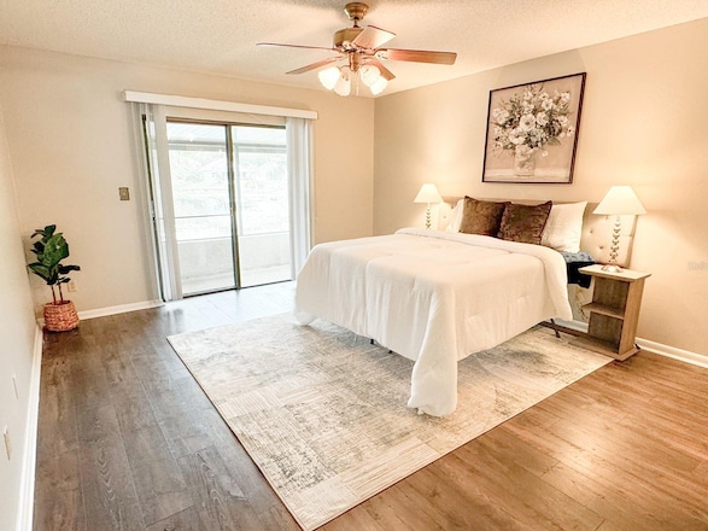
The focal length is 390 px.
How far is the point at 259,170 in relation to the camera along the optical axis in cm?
480

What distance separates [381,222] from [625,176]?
9.99 feet

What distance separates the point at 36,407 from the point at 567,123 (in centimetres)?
443

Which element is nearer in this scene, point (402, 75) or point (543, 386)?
point (543, 386)

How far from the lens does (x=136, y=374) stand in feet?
8.86

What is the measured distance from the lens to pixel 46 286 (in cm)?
356

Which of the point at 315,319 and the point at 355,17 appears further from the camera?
the point at 315,319

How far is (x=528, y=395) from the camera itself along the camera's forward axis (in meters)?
2.49

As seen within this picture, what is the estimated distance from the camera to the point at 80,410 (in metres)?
2.27

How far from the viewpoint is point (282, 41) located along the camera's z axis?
10.2 feet

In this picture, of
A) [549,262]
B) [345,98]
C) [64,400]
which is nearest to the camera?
[64,400]

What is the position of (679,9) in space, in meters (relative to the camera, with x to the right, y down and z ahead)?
(2.08, -1.64, 2.53)

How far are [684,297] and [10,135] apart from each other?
5521mm

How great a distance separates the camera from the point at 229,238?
4708 mm

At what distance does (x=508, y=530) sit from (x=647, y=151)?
292cm

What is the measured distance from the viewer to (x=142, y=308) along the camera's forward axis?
4043 millimetres

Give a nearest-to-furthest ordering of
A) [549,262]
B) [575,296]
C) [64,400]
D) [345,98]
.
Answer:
1. [64,400]
2. [549,262]
3. [575,296]
4. [345,98]

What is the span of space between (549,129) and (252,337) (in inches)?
127

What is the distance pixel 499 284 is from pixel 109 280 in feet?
11.9

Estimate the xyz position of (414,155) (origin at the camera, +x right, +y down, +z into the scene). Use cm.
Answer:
(76, -140, 496)

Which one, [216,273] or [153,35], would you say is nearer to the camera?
[153,35]

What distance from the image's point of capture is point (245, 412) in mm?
2274

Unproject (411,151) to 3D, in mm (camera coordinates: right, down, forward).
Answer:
(735, -1454, 4986)
